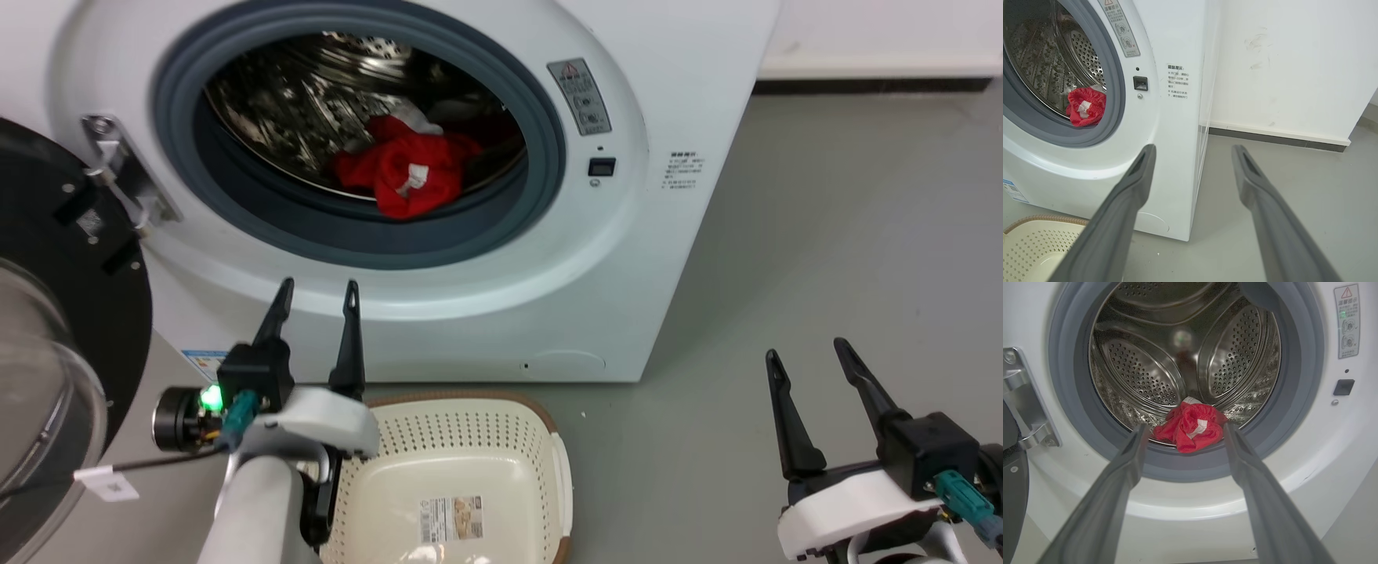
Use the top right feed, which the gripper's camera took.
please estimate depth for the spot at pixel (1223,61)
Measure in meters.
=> Approximately 0.807 m.
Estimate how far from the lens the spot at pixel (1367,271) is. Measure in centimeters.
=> Approximately 52.2 cm.
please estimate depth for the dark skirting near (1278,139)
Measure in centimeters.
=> Approximately 96.5 cm.
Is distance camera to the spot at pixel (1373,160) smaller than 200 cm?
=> Yes.
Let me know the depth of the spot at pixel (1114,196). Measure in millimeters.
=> Approximately 77 mm.
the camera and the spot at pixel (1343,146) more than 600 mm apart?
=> Yes.
